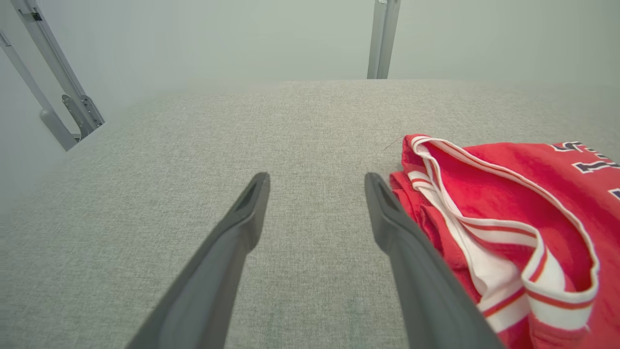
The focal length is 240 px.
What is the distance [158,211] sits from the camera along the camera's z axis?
20.8 centimetres

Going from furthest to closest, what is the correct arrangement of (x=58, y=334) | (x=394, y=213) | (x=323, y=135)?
(x=323, y=135) → (x=58, y=334) → (x=394, y=213)

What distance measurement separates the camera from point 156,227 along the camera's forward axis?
0.196 meters

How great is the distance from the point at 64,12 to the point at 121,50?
170 millimetres

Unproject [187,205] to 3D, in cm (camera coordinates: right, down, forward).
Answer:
(-11.1, 3.6, 21.1)

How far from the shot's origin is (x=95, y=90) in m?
0.789

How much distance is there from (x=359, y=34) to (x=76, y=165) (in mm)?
708

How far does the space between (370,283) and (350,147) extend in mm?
144

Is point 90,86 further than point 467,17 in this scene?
Yes

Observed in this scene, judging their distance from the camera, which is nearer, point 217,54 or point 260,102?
point 260,102

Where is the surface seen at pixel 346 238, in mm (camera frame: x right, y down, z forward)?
(28, 57, 184)

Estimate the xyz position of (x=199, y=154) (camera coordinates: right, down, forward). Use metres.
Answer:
(-0.126, -0.013, 0.265)

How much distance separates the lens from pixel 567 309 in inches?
4.09

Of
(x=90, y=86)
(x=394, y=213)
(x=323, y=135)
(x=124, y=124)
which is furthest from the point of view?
(x=90, y=86)

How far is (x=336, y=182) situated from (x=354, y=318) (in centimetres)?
11.2

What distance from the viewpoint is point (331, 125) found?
300 mm

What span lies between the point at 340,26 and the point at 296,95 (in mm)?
423

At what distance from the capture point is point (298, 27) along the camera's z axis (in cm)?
67.4

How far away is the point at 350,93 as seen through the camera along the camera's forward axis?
0.380m

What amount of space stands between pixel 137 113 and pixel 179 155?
0.189 m

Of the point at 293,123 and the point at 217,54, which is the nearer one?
the point at 293,123

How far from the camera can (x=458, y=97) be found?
1.156 ft

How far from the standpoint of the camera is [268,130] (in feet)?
0.971
